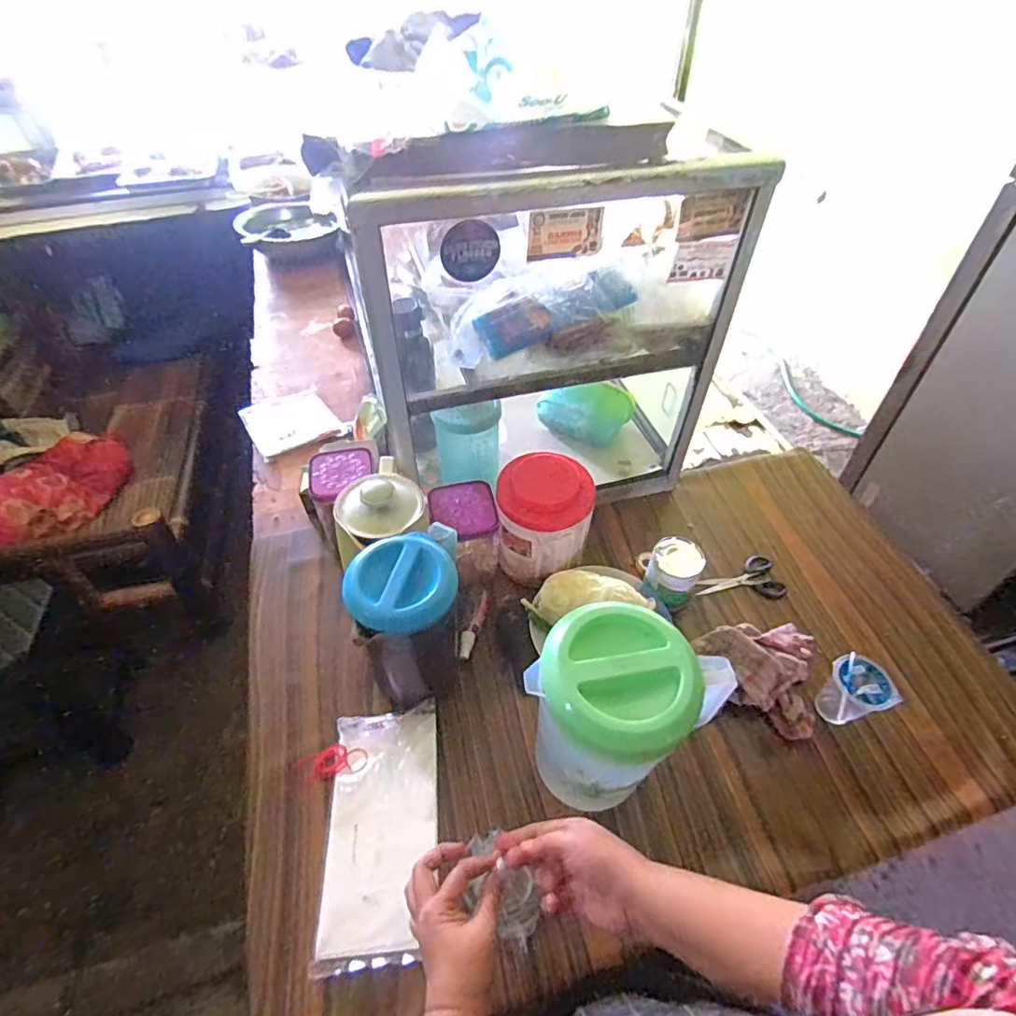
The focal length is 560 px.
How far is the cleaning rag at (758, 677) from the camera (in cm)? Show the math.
Opposite edges: (692, 644), (816, 644)
Actual size parallel to the image plane ≈ 17.5 cm
Apparent size = 816 - 692 = 124 px
Depth = focal length · actual size / apparent size = 560 · 17.5 / 124 = 79.0 cm
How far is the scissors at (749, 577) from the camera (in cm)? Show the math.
Opposite edges: (696, 586), (787, 589)
Actual size parallel to the image plane ≈ 14.8 cm
Apparent size = √((787 - 696)² + (589 - 586)²) = 91 px
Depth = focal length · actual size / apparent size = 560 · 14.8 / 91 = 91.1 cm
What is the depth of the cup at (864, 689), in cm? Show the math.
Opposite edges: (814, 706), (892, 679)
Actual size parallel to the image plane ≈ 10.9 cm
Apparent size = √((892 - 814)² + (706 - 679)²) = 83 px
Depth = focal length · actual size / apparent size = 560 · 10.9 / 83 = 73.5 cm
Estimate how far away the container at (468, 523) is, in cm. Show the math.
Opposite edges: (469, 481), (469, 579)
Actual size parallel to the image plane ≈ 15.0 cm
Apparent size = 579 - 481 = 98 px
Depth = focal length · actual size / apparent size = 560 · 15.0 / 98 = 85.7 cm
